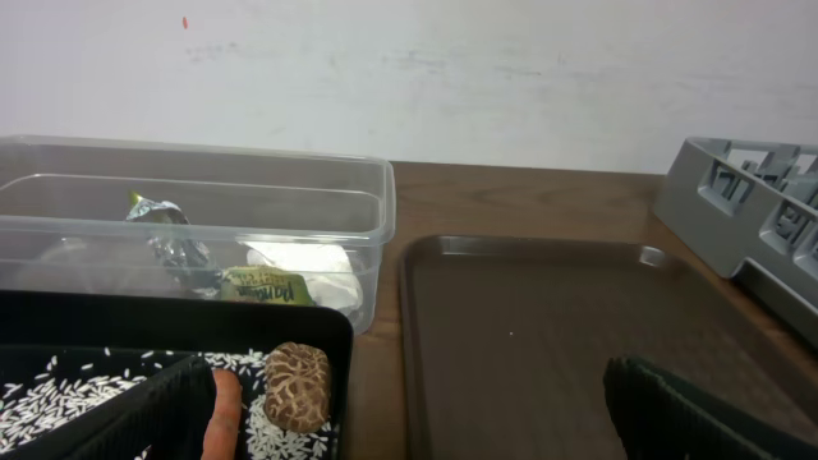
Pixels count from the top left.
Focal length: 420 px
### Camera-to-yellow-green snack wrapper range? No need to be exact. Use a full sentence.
The distance between the lens and the yellow-green snack wrapper is 28 centimeters.

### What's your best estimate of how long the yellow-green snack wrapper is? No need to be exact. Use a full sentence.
Measured end to end, the yellow-green snack wrapper is approximately 5 centimeters.

